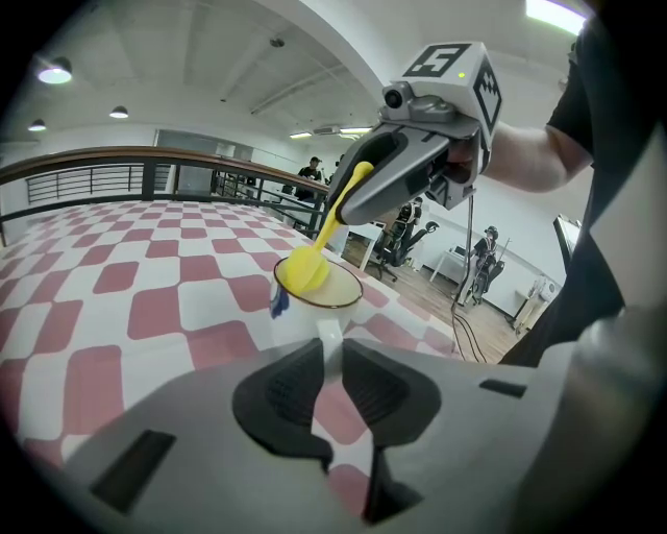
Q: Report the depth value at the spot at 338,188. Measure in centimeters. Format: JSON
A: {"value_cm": 12.3}
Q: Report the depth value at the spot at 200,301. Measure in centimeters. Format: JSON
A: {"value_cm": 16.2}
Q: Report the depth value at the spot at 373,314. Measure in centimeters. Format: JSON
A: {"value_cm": 26.2}
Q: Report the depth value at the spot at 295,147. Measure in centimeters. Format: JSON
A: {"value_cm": 529.3}
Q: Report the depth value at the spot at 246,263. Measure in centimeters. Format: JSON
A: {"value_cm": 28.0}
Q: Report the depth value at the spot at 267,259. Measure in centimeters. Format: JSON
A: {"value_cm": 32.4}
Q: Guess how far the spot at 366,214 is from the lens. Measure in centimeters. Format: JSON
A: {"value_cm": 11.6}
